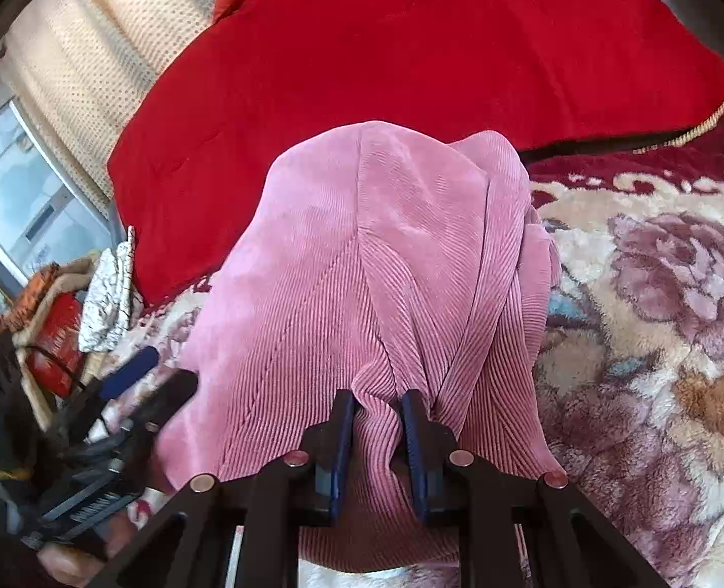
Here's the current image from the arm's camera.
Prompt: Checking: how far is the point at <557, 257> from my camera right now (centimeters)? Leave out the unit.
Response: 15.6

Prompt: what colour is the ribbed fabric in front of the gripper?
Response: pink

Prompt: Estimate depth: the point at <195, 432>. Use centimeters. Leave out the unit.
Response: 11.6

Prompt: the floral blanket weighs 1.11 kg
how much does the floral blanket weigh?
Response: the floral blanket weighs 1.11 kg.

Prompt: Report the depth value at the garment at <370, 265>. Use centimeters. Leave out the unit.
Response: 13.5

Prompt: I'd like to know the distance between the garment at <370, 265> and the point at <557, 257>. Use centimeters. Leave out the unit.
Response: 11.4

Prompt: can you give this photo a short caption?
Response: ribbed fabric on a floral blanket

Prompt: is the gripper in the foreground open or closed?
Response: partly open, with a gap between the jaws

